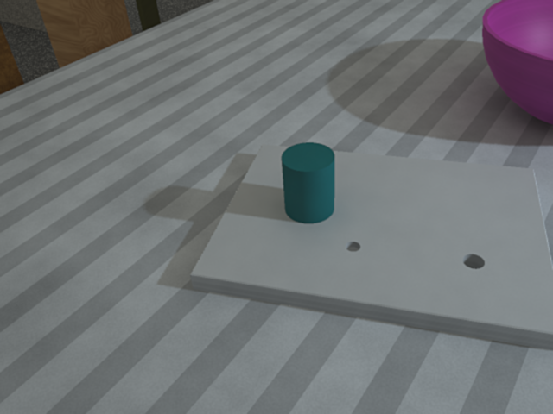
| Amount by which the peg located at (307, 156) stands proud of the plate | 32 mm |
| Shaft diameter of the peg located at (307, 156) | 26 mm |
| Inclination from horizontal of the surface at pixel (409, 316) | 90° |
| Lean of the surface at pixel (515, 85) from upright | 27° |
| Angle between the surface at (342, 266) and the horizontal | 0° |
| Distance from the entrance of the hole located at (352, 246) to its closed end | 4 mm |
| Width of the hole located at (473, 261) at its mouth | 9 mm |
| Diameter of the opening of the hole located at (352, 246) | 7 mm |
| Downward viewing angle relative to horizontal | 38° |
